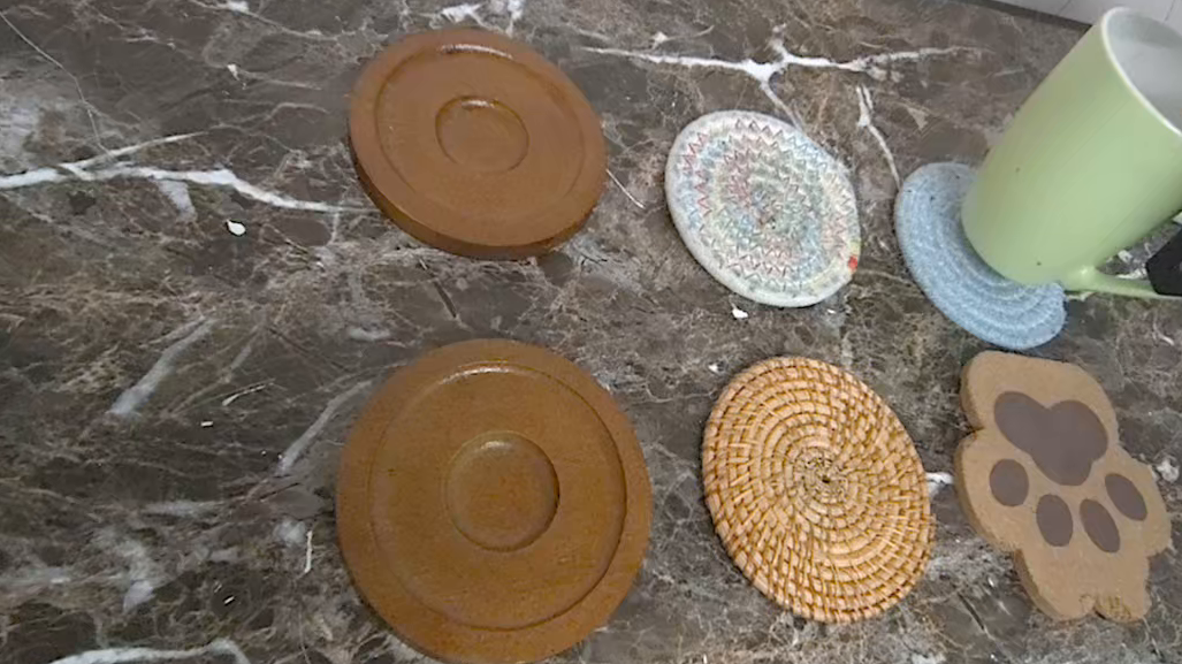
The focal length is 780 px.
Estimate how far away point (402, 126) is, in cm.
32.3
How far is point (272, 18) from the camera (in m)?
0.336
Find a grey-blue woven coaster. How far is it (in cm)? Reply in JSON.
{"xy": [967, 277], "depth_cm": 40.3}
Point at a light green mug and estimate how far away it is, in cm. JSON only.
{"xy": [1093, 172], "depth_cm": 33.2}
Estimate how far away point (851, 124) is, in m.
0.434
